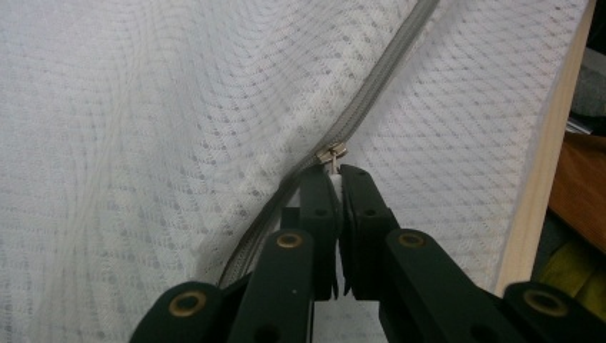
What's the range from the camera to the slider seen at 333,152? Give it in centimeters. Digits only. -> 10.3
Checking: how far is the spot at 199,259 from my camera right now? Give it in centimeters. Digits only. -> 9.0
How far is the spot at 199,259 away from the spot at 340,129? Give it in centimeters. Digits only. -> 6.0
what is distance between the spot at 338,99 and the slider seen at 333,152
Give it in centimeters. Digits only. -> 1.7
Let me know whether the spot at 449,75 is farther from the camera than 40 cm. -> no
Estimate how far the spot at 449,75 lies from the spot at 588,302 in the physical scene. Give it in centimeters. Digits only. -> 18.2
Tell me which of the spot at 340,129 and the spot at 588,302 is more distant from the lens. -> spot at 588,302
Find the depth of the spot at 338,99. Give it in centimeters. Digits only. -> 9.8
